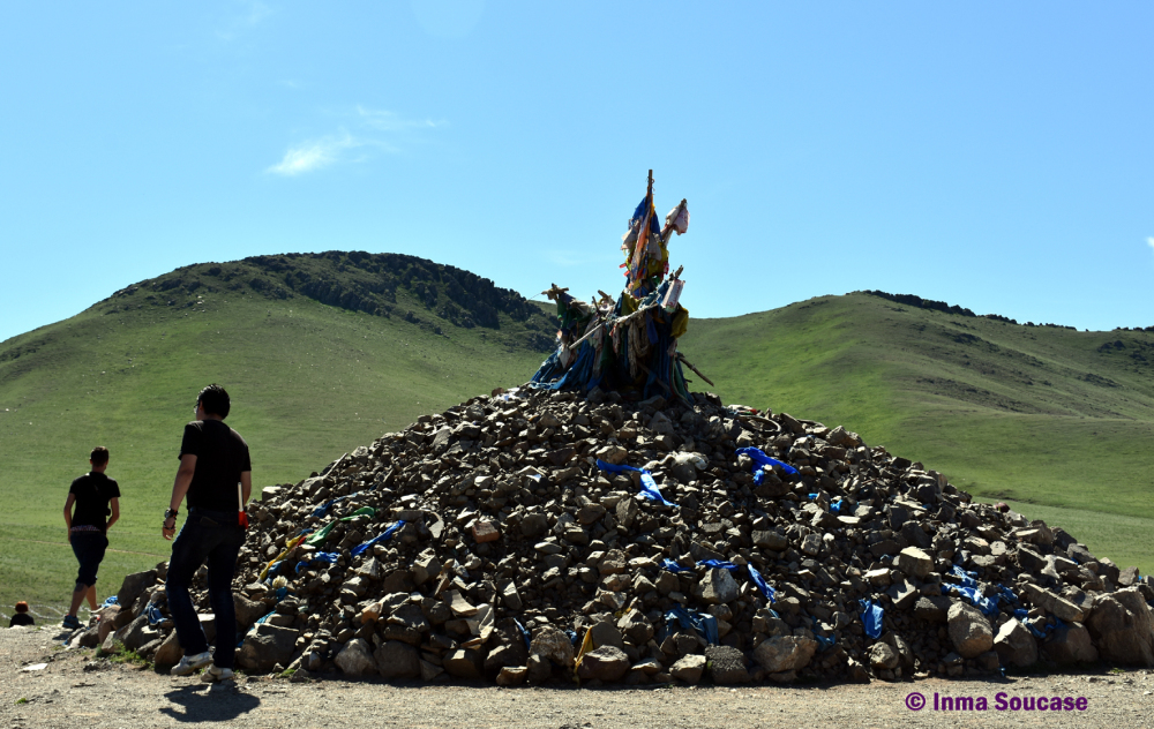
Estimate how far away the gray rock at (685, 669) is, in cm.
704.3
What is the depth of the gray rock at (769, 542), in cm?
853.1
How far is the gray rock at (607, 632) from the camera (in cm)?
728.9
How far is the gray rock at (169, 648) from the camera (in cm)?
721.5
